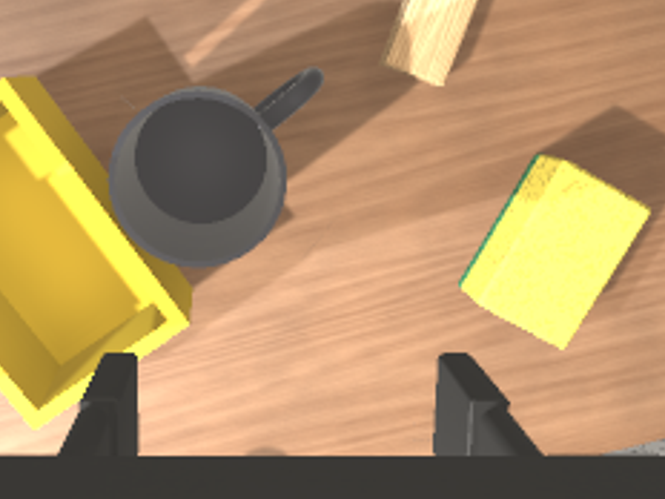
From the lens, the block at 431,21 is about 40.8cm away.
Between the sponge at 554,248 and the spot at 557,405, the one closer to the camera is the sponge at 554,248.
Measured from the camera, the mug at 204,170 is 42.3cm away.
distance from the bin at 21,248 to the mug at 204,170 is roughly 11.0cm
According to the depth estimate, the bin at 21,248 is 41.8cm from the camera.
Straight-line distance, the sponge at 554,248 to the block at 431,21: 13.6cm.
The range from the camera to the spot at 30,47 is 39.9cm.
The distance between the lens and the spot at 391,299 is 46.1cm.
